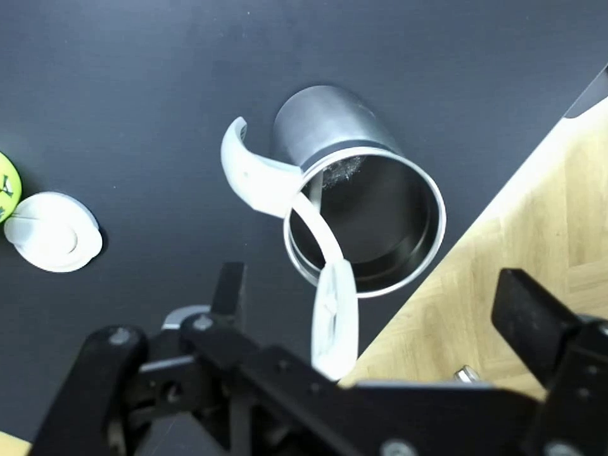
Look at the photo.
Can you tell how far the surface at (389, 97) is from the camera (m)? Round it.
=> 0.45 m
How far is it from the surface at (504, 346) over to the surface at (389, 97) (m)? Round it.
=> 1.30 m
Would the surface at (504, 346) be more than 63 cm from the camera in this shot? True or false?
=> true
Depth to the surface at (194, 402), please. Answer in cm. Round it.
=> 12 cm
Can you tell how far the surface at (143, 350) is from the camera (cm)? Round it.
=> 10 cm
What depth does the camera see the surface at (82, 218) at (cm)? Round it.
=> 46 cm
